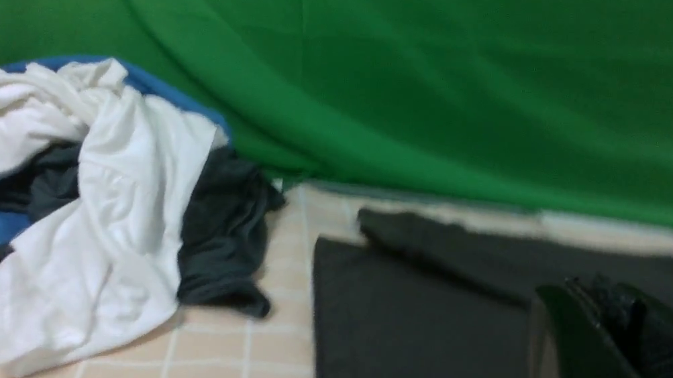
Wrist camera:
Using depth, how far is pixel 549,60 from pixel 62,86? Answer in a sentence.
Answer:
My estimate is 48.7 centimeters.
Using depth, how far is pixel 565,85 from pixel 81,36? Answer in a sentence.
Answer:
My estimate is 52.3 centimeters.
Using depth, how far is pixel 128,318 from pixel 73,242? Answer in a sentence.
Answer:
My estimate is 7.2 centimeters.
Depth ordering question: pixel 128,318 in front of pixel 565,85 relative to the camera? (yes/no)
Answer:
Yes.
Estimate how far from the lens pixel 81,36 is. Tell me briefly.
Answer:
Maybe 63.7 centimeters.
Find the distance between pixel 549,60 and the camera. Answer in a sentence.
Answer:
Its depth is about 65.7 centimeters.
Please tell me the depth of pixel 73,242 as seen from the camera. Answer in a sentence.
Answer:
The depth is 43.2 centimeters.
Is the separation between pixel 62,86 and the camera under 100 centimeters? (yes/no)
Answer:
Yes.
